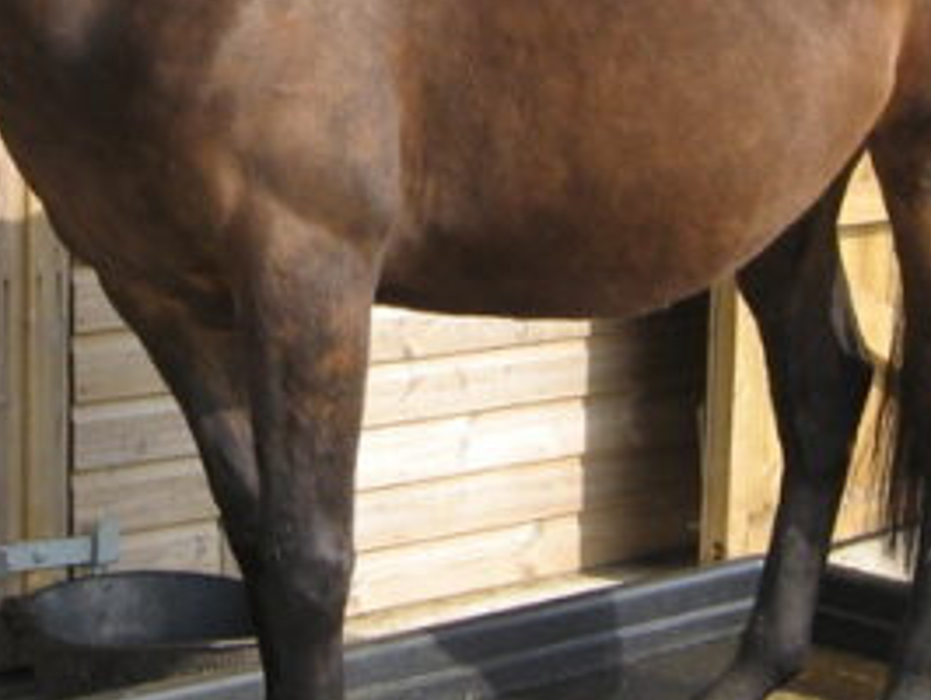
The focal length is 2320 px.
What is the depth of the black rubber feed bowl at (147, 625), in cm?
377.7
